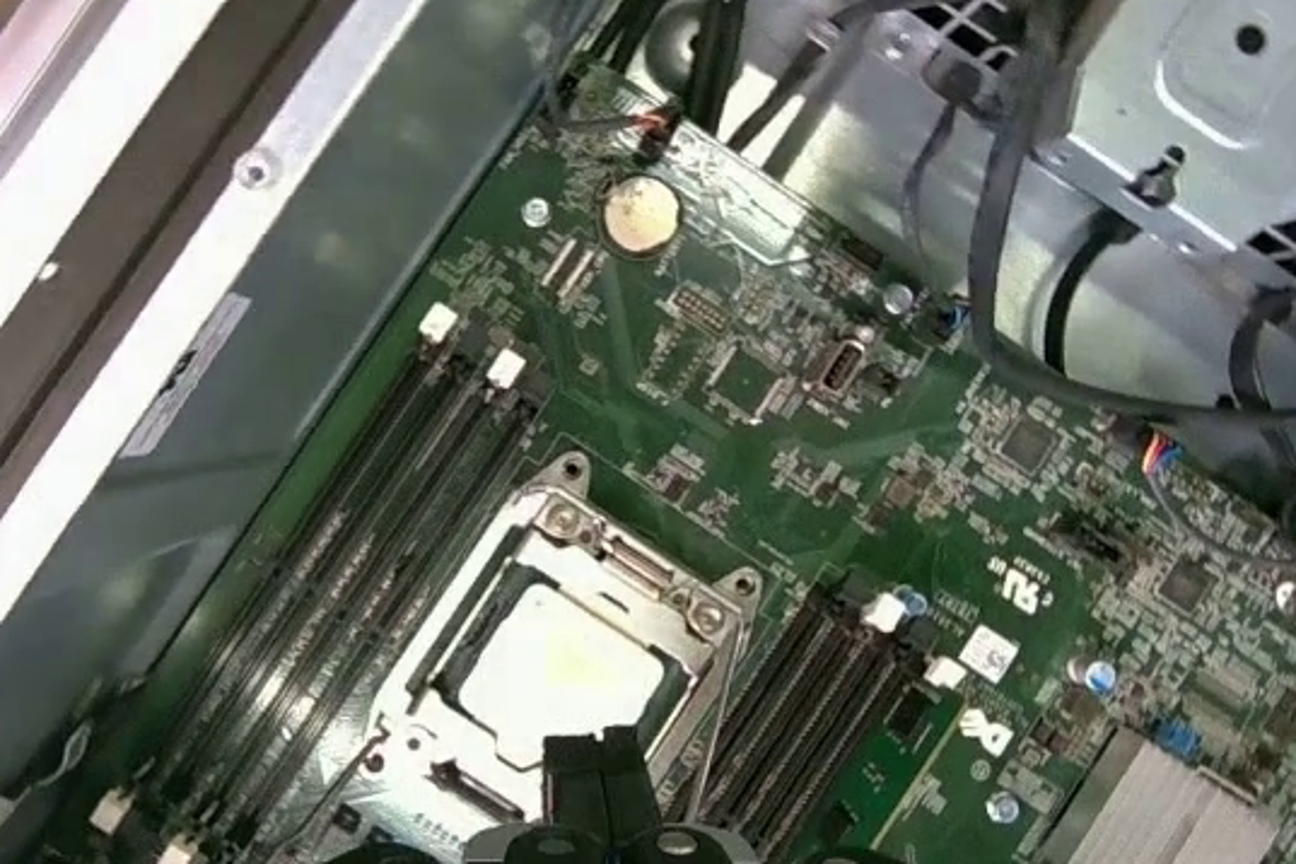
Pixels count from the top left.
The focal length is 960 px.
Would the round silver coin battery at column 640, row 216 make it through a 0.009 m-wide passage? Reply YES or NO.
NO
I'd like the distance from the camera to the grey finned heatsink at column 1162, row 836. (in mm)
248
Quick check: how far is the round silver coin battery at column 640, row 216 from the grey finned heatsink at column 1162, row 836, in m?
0.21
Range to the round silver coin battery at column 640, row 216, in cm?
25
